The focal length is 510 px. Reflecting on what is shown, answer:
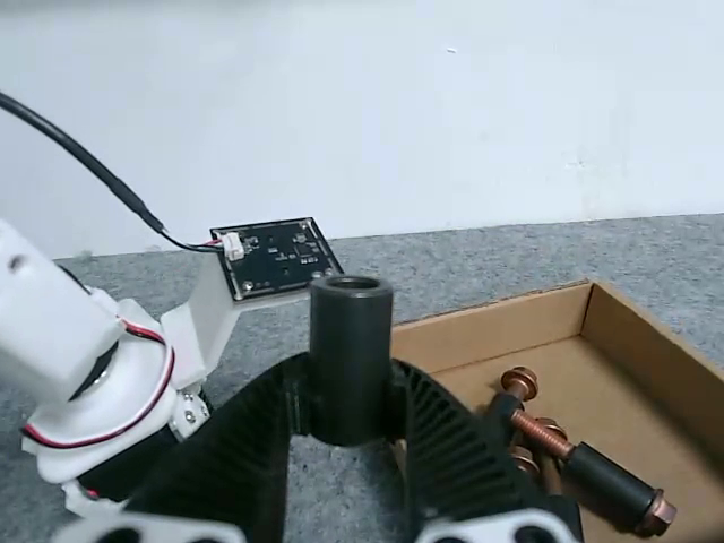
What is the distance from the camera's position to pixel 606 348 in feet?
1.004

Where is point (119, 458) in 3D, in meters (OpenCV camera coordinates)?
(-0.098, 0.071, 0.195)

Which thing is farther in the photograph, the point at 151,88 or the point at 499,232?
the point at 499,232

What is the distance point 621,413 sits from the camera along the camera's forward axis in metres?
0.271

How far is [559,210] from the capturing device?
18.53 inches

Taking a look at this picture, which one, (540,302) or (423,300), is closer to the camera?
(540,302)

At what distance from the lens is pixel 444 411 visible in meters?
0.105

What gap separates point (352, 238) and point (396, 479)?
0.857 ft

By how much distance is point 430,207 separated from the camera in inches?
18.28

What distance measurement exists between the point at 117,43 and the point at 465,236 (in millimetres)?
319

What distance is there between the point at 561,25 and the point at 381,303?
37.0 cm

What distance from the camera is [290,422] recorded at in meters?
0.110

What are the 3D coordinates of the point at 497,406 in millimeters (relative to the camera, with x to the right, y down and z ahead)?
(62, 69, 260)

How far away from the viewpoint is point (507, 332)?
30.8 cm

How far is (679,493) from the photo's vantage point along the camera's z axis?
22.9cm

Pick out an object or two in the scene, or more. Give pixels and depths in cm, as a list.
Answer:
- black sleeve [352, 352]: 11.1 cm

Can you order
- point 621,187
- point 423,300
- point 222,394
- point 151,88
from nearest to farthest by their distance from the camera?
point 222,394
point 423,300
point 151,88
point 621,187

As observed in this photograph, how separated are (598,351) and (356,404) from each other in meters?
0.243
